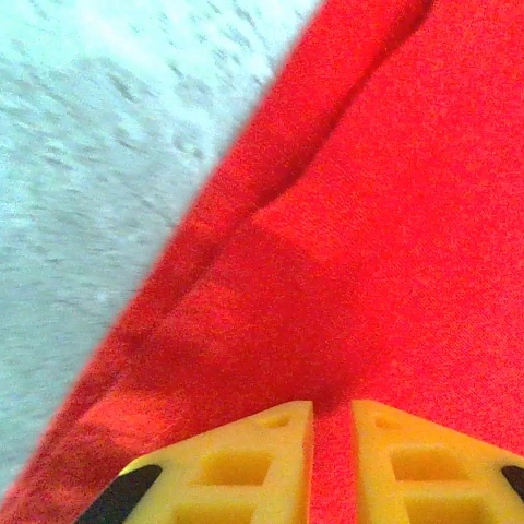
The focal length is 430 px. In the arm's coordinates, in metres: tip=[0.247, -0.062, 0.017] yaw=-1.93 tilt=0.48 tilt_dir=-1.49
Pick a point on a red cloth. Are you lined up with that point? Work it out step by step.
Red cloth: at (427, 235)
Where the gripper would land: (321, 410)
Error right in the picture ≈ 0.026 m
Error up in the picture ≈ 0.040 m
Picture right, in the arm's axes = (cos(yaw), sin(yaw)) = (cos(-1.93), sin(-1.93)) = (-0.352, -0.936)
Picture up, in the arm's axes = (-sin(yaw), cos(yaw)) = (0.936, -0.352)
Move = error right × picture right + error up × picture up = 0.026 × (-0.352, -0.936) + 0.040 × (0.936, -0.352) = (0.028, -0.038) m
Target = tip + move = (0.247, -0.062) + (0.028, -0.038) = (0.275, -0.100) m
Length of the move = √(0.028² + (-0.038)²) = 0.047 m
Lined up (within 0.02 m)? 0.047 ≥ 0.02, so no
